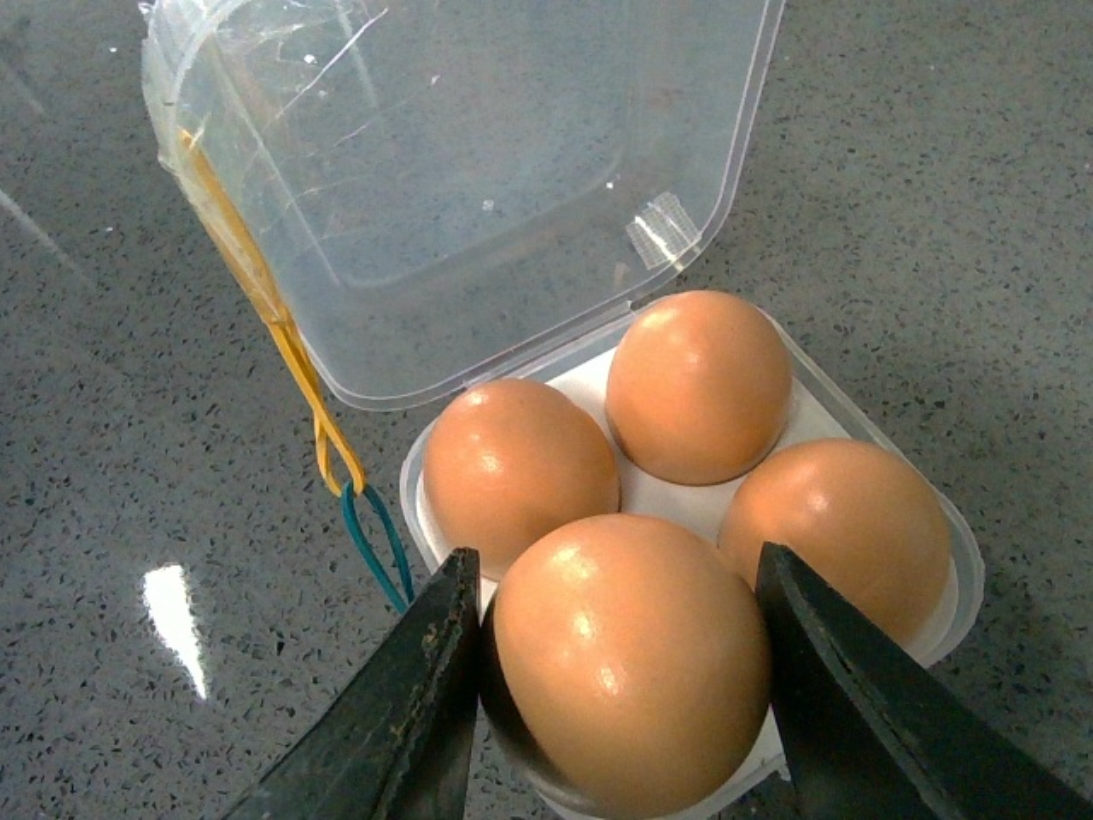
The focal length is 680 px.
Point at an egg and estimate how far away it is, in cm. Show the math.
Location: (627, 687)
Edge pixels: (488, 656), (769, 675)
Span in pixels = √((769 − 488)² + (675 − 656)²) = 282 px
Real span ≈ 3.5 cm
Distance from the camera = focal length × real span ÷ span in pixels = 680 × 3.5 ÷ 282 = 8.4 cm
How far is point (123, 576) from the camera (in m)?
0.19
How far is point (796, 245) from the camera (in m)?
0.23
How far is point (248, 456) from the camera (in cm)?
20.8
